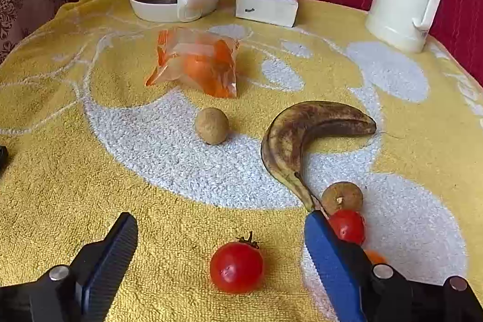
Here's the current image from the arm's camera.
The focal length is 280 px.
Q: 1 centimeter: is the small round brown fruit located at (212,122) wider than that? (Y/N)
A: Y
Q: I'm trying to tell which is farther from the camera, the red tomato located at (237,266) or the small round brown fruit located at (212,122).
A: small round brown fruit
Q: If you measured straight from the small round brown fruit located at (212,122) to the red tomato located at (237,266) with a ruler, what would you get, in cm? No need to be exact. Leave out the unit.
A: 11
